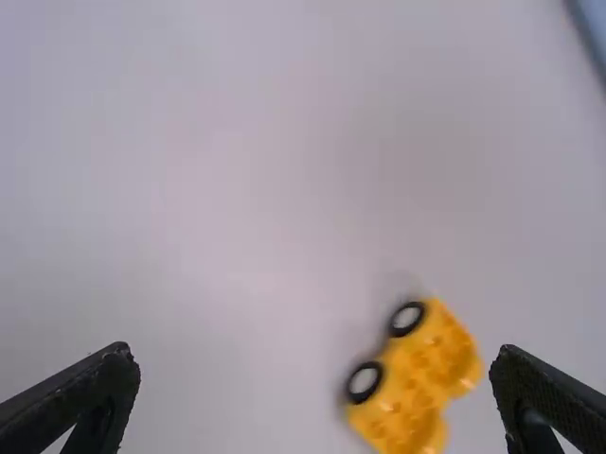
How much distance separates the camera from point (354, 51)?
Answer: approximately 274 millimeters
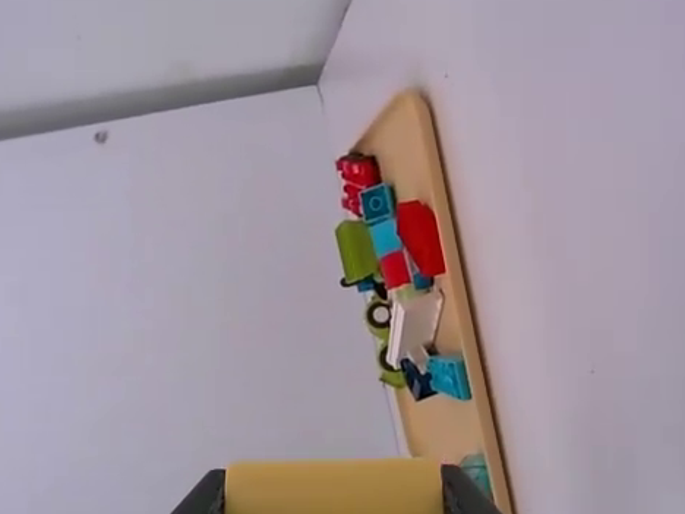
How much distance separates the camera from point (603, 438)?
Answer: approximately 307 millimeters
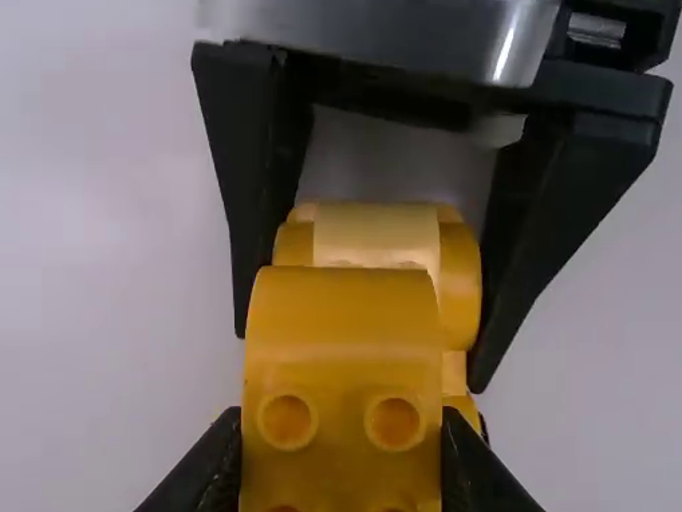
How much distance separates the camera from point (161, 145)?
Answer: approximately 187 millimeters
